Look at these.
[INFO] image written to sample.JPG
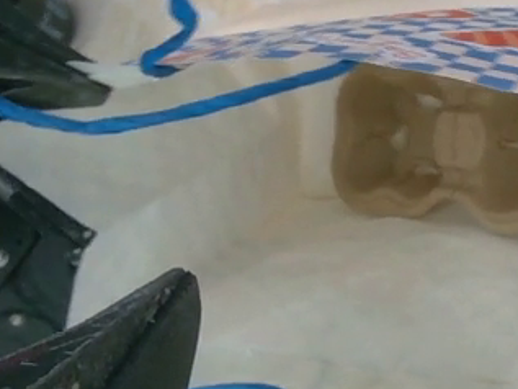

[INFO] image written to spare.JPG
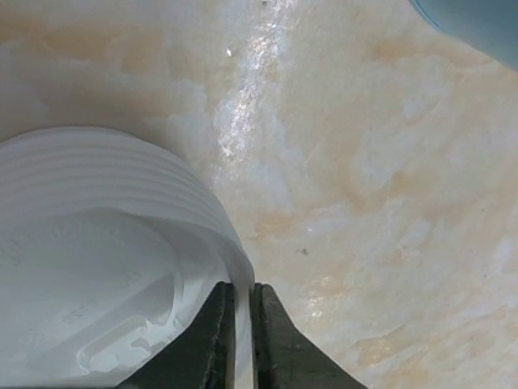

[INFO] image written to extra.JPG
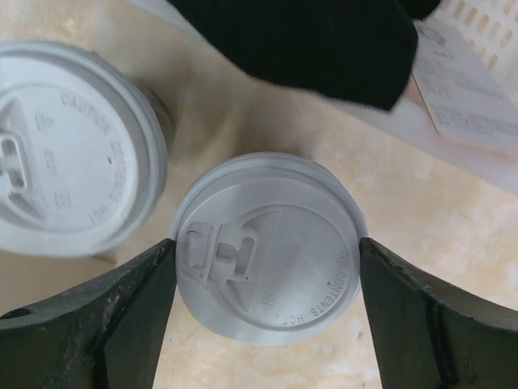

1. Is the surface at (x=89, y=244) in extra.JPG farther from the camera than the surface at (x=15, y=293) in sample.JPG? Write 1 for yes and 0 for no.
0
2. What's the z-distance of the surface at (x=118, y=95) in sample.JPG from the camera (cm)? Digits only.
31.4
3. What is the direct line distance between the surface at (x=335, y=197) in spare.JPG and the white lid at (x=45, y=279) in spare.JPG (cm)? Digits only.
10.7
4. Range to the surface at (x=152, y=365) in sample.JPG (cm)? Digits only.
12.1
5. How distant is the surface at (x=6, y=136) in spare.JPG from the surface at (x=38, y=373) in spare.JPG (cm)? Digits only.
7.3
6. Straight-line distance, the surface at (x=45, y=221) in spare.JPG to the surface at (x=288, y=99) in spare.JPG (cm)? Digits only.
8.1
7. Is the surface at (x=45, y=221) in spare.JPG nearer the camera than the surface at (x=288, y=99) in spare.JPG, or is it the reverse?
surface at (x=45, y=221) in spare.JPG
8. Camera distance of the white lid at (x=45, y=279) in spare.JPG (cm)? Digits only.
15.1
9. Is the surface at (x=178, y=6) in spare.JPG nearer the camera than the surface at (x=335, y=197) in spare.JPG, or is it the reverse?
surface at (x=178, y=6) in spare.JPG
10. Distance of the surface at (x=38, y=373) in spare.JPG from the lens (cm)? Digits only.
16.0
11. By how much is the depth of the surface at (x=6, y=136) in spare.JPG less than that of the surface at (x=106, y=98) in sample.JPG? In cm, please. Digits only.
15.8
